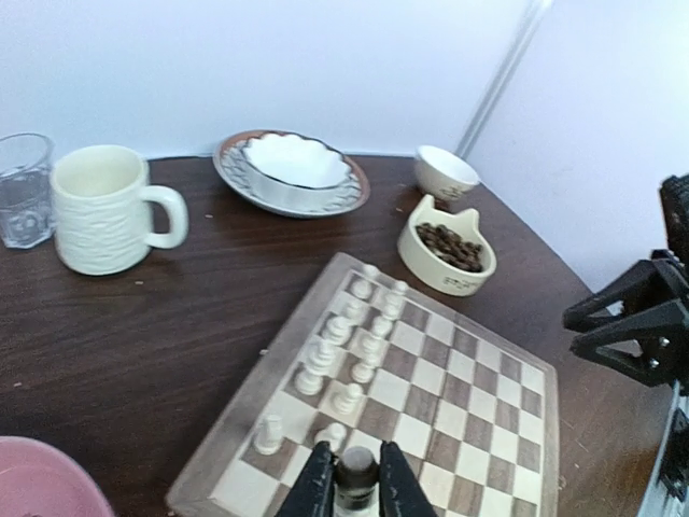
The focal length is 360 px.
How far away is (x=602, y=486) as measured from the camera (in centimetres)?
29.1

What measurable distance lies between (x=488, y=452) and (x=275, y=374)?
0.611 ft

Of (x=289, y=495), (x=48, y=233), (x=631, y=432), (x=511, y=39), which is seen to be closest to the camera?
(x=289, y=495)

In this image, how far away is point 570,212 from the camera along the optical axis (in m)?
0.672

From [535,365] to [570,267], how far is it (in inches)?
17.06

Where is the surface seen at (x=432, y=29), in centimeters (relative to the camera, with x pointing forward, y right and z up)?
(54.5, 14.0, 43.0)

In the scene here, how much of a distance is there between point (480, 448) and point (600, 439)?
0.715 ft

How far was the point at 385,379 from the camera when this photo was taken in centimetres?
28.6

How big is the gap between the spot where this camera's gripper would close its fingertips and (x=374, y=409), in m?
0.177

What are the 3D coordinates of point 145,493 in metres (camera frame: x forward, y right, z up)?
(0.179, -0.136, -0.146)

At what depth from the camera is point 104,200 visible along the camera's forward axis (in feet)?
0.775

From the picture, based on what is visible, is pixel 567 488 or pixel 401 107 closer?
pixel 567 488

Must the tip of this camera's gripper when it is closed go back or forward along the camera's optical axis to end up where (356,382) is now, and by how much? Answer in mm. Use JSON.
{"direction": "forward", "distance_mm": 181}

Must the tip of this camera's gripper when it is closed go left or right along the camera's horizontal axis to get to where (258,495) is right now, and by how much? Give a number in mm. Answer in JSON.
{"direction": "left", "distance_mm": 60}

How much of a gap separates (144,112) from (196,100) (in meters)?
0.074

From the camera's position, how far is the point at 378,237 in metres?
0.469

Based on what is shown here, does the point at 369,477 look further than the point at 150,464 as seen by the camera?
No

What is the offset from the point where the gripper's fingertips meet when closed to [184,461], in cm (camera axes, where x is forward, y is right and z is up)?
(11.3, -11.7, -7.8)

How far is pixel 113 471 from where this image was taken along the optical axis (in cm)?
17.8

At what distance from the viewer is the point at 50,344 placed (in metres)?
0.216

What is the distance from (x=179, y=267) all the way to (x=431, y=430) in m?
0.269

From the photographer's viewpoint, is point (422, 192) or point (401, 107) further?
point (401, 107)

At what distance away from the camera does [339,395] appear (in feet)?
0.842

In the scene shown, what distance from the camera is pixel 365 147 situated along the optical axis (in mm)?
675

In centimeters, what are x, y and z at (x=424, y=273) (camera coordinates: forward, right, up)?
(42.8, 8.4, -0.4)

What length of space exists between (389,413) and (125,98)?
468 mm

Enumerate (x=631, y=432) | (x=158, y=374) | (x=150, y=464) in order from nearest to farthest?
1. (x=150, y=464)
2. (x=158, y=374)
3. (x=631, y=432)
